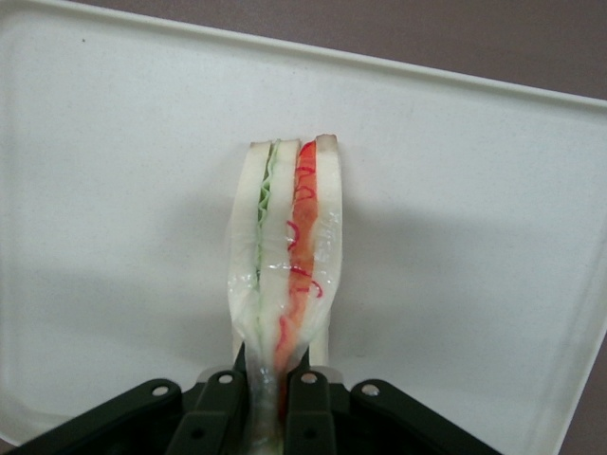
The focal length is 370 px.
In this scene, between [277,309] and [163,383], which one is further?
[277,309]

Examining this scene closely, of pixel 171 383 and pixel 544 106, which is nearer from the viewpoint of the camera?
pixel 171 383

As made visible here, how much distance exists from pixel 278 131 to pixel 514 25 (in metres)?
0.139

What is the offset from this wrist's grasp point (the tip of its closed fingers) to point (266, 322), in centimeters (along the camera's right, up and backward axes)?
(-0.3, 1.8, 2.4)

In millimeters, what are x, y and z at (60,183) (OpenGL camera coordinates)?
(-141, 28, -210)

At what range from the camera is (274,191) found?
0.175m

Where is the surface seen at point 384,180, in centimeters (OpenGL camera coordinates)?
(4.5, 3.0, -21.3)

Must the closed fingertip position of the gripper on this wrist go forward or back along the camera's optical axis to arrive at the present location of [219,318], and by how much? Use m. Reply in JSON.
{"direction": "forward", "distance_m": 0.068}

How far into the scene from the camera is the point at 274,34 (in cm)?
19.5

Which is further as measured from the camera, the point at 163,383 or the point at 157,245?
the point at 157,245

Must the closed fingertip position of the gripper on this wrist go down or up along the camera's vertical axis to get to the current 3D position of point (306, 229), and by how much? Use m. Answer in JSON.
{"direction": "up", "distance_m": 0.054}

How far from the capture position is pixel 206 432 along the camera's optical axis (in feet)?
0.283

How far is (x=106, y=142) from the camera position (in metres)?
0.205

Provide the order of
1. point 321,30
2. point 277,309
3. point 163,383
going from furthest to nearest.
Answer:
1. point 321,30
2. point 277,309
3. point 163,383

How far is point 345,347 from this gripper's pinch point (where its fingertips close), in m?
0.085

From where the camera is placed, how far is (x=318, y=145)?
0.194m

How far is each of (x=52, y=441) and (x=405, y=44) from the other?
0.220m

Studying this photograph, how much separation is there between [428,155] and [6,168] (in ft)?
0.786

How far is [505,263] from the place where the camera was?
0.741ft

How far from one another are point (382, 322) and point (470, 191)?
0.317 feet

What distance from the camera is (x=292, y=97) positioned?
0.202 m

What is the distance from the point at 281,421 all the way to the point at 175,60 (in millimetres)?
183

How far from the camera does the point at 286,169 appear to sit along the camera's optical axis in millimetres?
184

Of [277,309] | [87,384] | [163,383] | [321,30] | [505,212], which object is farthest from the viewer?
[87,384]

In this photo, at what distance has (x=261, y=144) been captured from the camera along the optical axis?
200 mm

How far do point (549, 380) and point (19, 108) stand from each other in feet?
1.195

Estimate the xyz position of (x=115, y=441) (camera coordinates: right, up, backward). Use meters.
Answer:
(-0.048, -0.052, -0.091)
